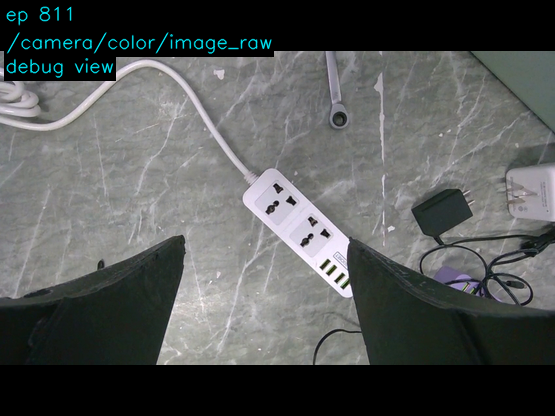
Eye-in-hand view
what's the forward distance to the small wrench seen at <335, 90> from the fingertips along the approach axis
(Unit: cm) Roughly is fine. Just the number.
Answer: 21
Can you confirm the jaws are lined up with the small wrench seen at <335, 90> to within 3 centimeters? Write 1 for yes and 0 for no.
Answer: 0
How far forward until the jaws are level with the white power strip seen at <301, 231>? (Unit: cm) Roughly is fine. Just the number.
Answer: 9
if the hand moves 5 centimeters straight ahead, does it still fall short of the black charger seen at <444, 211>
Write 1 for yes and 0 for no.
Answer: 1
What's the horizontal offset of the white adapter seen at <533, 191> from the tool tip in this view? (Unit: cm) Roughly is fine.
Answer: right by 28
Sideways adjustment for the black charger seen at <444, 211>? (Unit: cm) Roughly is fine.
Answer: right by 19
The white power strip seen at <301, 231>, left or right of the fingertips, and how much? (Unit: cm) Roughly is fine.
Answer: right by 3
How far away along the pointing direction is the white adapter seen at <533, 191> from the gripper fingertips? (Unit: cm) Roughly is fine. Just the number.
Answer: 12
